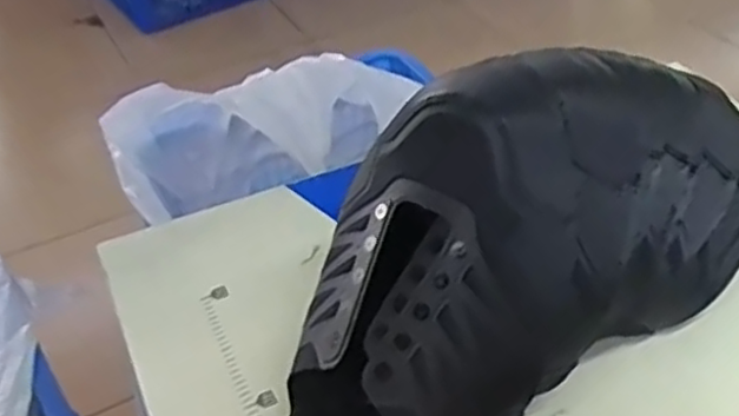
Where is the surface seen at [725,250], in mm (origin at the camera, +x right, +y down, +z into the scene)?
(218, 26, 488)

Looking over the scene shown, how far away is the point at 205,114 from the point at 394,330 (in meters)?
0.661

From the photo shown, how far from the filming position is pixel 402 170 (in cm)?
42.6

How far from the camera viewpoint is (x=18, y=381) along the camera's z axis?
2.283 ft

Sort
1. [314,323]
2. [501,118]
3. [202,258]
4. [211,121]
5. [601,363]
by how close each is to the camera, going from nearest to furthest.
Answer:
[501,118]
[314,323]
[601,363]
[202,258]
[211,121]

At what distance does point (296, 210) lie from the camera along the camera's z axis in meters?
0.617

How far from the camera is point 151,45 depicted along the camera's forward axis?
2.493m

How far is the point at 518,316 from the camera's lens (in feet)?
1.313

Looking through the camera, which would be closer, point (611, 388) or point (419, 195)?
point (419, 195)

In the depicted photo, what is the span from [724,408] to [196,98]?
71.8 cm

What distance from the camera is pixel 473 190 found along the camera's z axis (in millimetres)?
400

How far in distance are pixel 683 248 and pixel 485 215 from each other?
5.57 inches

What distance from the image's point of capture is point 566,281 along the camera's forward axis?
0.396 metres

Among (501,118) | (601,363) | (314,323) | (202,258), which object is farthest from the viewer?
(202,258)

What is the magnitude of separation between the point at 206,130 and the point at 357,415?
2.160 ft

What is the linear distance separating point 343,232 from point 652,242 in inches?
6.73

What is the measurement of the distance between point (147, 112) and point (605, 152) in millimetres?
682

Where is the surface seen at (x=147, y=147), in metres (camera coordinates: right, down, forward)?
(-0.275, -0.074, 1.013)

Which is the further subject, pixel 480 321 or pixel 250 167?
pixel 250 167

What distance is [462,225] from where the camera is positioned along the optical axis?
0.403 metres

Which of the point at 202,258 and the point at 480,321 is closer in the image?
the point at 480,321

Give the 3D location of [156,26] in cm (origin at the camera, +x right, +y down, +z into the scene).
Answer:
(-63.2, -53.8, 243.1)

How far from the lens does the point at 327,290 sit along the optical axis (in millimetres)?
448
